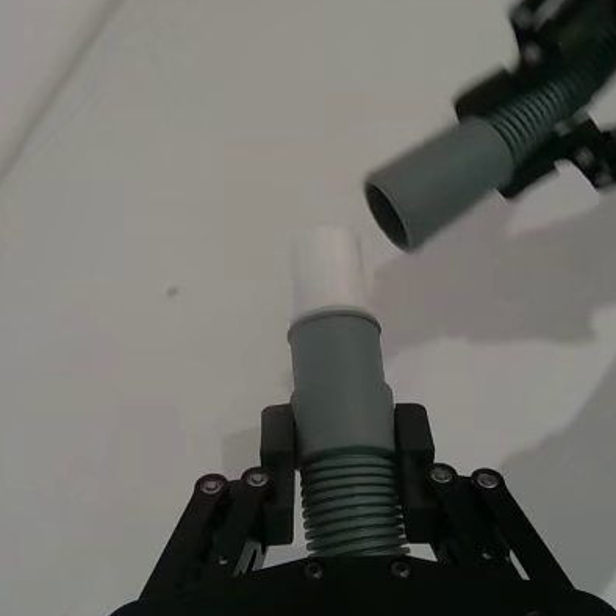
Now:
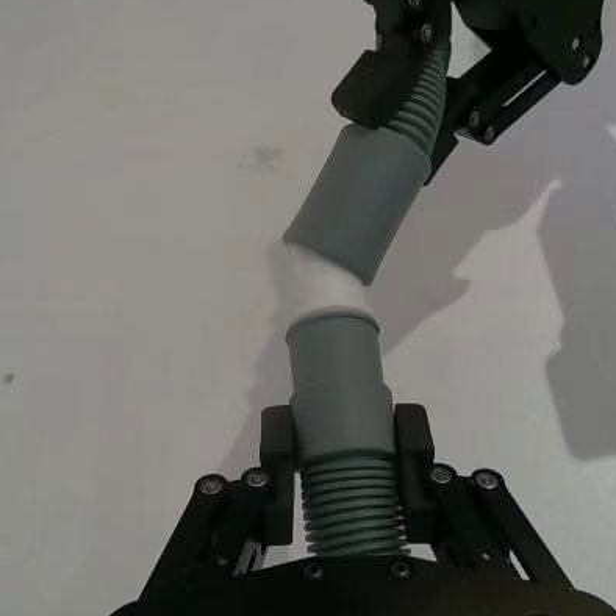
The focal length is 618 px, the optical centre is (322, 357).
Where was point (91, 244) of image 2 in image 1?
[280, 180]
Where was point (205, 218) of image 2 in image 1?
hidden
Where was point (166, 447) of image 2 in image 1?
hidden
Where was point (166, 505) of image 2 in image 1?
hidden
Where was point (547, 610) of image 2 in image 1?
on the gripper
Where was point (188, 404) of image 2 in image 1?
hidden
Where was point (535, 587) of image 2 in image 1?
on the gripper
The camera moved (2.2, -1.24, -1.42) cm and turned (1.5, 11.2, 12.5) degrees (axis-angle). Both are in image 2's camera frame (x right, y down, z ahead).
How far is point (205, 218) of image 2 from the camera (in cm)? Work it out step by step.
Same point in image 1: hidden, so can't triangulate
Depth ~ 35.9 cm
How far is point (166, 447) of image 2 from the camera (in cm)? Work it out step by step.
Same point in image 1: hidden, so can't triangulate
Depth ~ 29.8 cm
